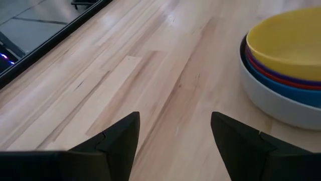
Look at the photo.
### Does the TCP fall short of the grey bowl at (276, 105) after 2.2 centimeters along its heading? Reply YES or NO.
YES

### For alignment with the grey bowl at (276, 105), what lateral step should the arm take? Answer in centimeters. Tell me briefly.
Maybe 10.6 centimeters to the right.

